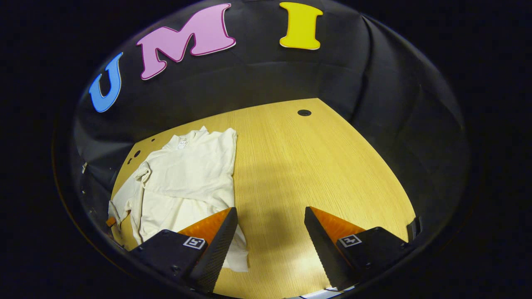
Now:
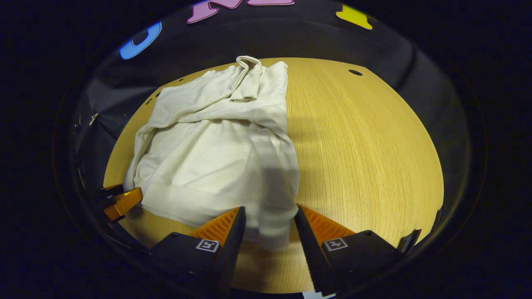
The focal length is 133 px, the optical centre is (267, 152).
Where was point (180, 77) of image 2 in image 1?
[151, 136]
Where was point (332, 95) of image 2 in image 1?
[274, 156]
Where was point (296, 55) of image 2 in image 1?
[248, 104]
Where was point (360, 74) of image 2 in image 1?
[309, 112]
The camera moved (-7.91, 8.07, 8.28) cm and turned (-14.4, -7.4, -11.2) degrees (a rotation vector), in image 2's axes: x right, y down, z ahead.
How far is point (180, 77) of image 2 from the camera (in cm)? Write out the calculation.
Same point in image 1: (151, 136)
Lens distortion: too large to triangulate
Estimated depth ~ 48.0 cm
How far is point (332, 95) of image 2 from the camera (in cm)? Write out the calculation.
Same point in image 1: (274, 156)
Lens distortion: too large to triangulate
Estimated depth ~ 25.0 cm
